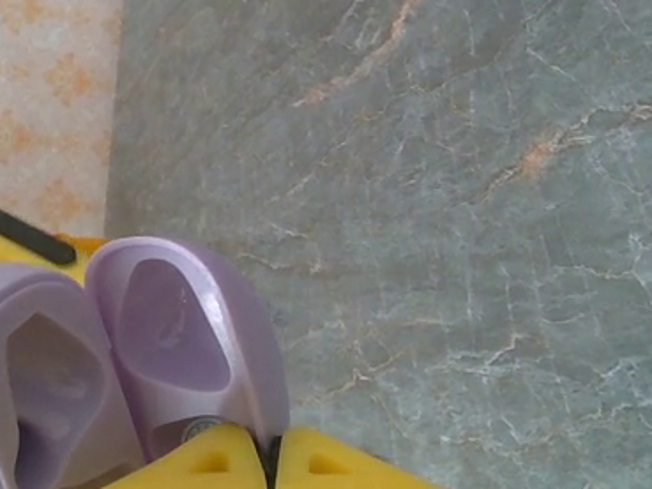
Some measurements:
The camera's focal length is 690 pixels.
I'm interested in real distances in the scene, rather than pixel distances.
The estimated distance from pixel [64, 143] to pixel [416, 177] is 551 millimetres.
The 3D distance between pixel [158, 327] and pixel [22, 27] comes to 736 millimetres.
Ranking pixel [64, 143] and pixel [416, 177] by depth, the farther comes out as pixel [64, 143].
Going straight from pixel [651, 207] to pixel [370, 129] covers 159 millimetres.
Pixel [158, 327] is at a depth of 97 millimetres.
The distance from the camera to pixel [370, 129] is 364 millimetres.
